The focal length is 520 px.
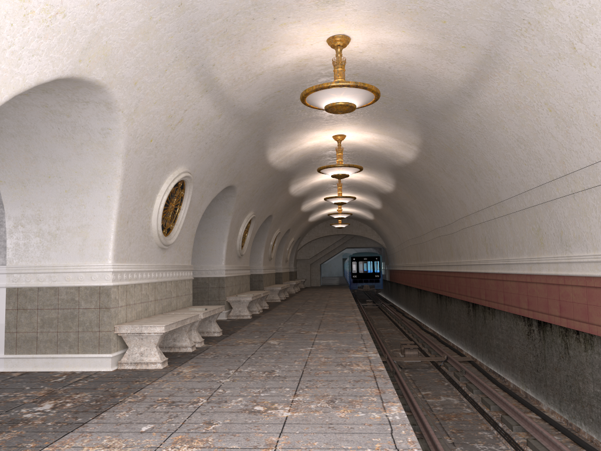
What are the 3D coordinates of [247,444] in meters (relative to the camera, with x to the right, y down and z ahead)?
(-0.34, 1.42, 3.36)

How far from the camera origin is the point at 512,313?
30.2 feet

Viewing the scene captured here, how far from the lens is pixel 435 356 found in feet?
39.9

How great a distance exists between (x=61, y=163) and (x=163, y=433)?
3583 millimetres

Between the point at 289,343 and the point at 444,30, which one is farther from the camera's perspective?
the point at 289,343

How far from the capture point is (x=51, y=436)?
3.62m

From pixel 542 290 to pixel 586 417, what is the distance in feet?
5.92

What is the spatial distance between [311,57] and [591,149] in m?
3.63

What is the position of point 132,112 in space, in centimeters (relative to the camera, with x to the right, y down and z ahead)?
(-179, -120, 553)

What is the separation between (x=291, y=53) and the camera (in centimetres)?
678

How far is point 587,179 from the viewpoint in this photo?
19.1 feet

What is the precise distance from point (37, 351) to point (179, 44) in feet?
12.7

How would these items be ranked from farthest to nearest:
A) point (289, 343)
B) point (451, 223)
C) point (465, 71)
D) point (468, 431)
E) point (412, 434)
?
point (451, 223) → point (289, 343) → point (468, 431) → point (465, 71) → point (412, 434)

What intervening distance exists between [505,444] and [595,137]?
391cm

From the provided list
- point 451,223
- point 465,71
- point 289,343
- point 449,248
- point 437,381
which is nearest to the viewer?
point 465,71

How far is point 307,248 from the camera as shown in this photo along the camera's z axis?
31419mm

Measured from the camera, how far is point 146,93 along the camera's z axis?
18.1 ft

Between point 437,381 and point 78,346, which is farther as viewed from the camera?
point 437,381

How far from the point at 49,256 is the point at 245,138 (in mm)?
4040

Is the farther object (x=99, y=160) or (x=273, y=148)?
(x=273, y=148)

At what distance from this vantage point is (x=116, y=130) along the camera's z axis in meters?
5.54

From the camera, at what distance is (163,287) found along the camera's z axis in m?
7.83

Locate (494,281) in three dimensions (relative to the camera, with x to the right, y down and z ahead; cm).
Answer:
(370, 107, 992)
